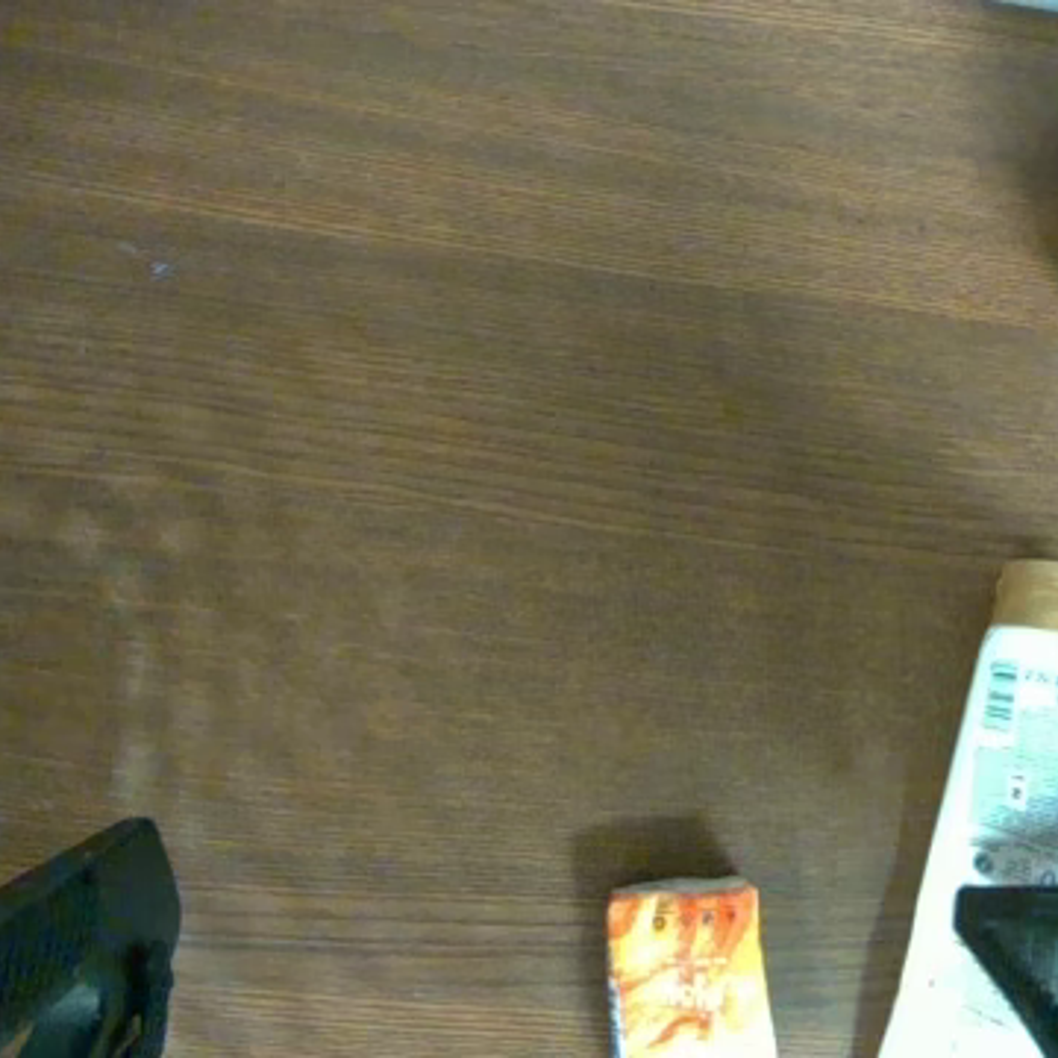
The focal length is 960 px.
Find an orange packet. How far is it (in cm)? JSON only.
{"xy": [692, 1012], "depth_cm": 32.6}
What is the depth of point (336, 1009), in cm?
33.9
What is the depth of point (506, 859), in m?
0.352
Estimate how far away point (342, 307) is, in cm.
37.4
